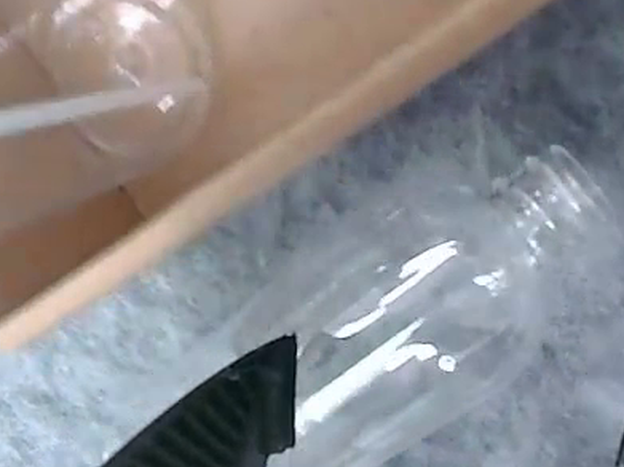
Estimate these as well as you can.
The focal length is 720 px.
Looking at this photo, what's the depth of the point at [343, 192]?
6.8 in
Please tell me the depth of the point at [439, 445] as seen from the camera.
7.0 in
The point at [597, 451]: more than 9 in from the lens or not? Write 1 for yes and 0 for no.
0
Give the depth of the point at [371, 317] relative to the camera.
6.9 in
